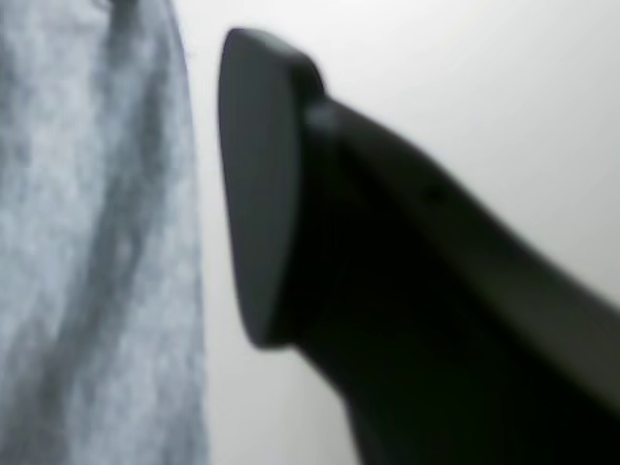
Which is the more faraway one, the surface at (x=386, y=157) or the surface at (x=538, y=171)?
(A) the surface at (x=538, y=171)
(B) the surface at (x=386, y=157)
A
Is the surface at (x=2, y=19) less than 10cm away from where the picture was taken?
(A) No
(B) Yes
A
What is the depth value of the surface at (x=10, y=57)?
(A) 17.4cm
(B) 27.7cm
A
